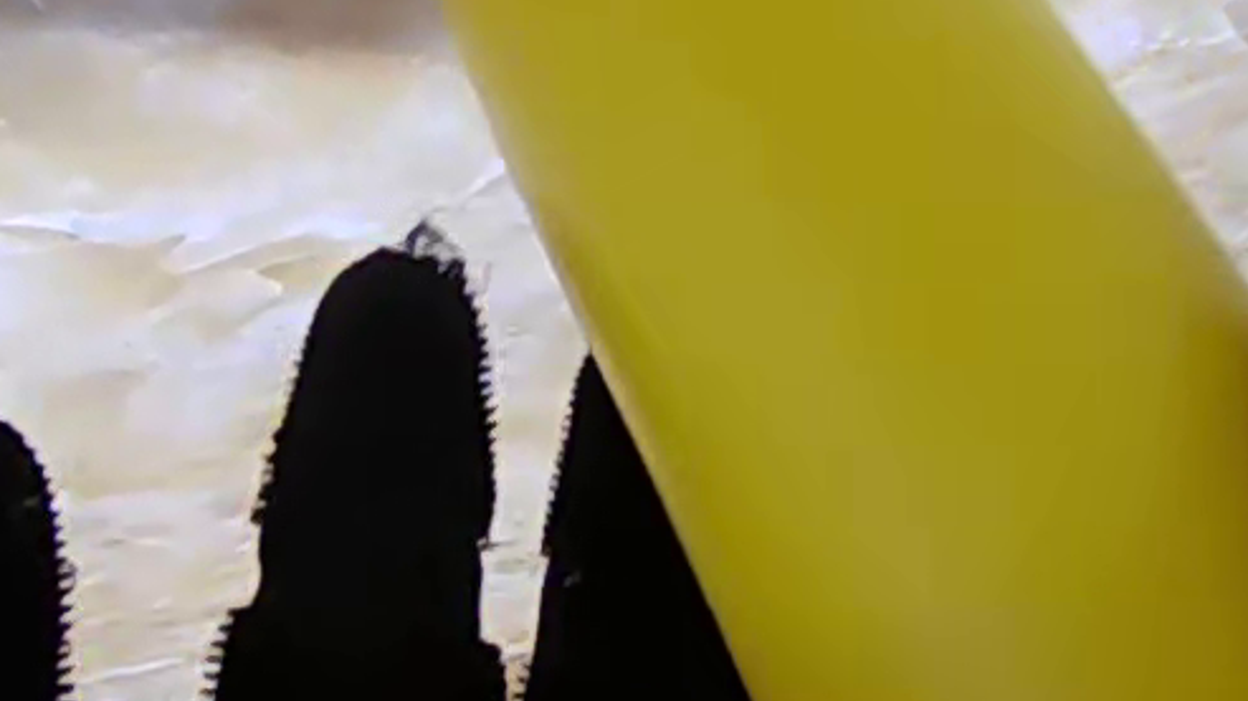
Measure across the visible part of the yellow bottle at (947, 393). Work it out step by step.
Physical size ≈ 3.9 cm
Opposite edges: (679, 522), (1227, 260)
Apparent size = √((1227 − 679)² + (522 − 260)²) = 607 px
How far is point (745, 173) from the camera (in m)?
0.09
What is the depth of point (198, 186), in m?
0.19
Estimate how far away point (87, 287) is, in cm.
20.6
